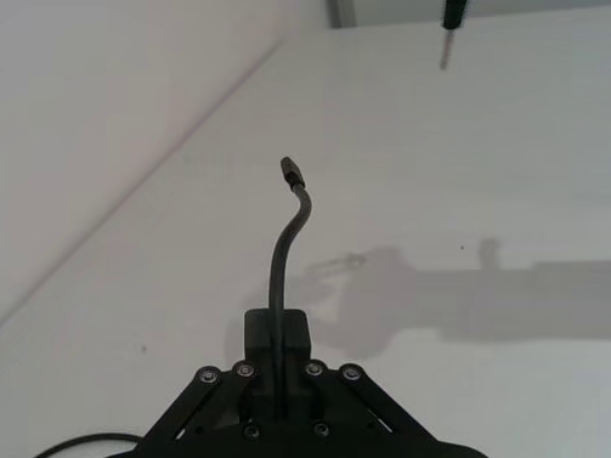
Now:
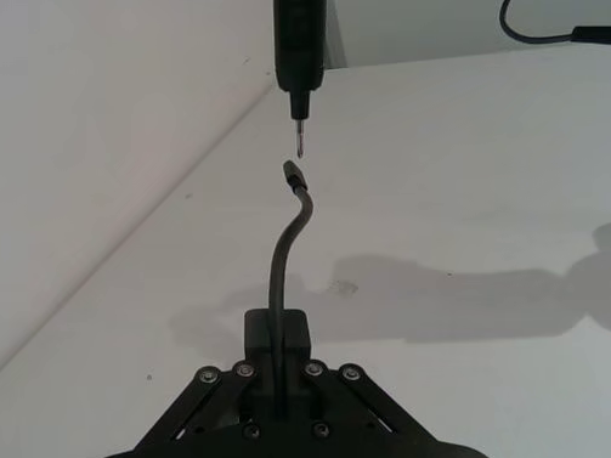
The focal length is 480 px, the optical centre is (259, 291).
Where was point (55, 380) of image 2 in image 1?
[47, 346]
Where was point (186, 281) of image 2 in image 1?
[186, 247]
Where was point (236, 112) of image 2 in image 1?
[242, 71]
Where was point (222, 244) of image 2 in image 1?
[225, 210]
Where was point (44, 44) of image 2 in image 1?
out of view
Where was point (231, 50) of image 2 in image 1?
out of view
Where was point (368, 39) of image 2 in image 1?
out of view
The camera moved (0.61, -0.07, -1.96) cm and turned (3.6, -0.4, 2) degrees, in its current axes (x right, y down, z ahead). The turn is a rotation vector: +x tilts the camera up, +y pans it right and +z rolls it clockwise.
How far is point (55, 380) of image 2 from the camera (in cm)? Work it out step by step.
In image 1: (47, 346)
Lens distortion: small
Without the rotation = (47, 346) rotated by (-3.6, 0.4, -2) degrees = (52, 384)
Parallax in y = 384 − 380 = 4 px, too small to triangulate
Depth by eye ≈ 43.1 cm
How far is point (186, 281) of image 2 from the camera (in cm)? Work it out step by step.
In image 1: (186, 247)
Lens distortion: small
Without the rotation = (186, 247) rotated by (-3.6, 0.4, -2) degrees = (189, 280)
Parallax in x = 189 − 186 = 3 px, too small to triangulate
Depth by eye ≈ 49.0 cm
